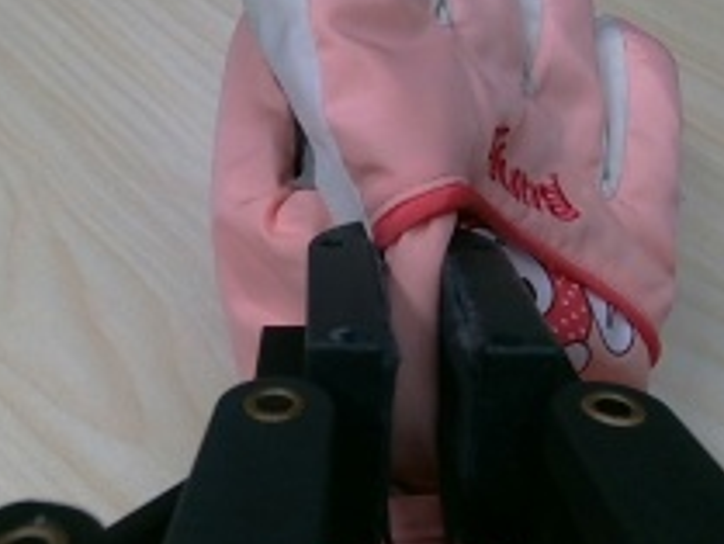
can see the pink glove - Yes
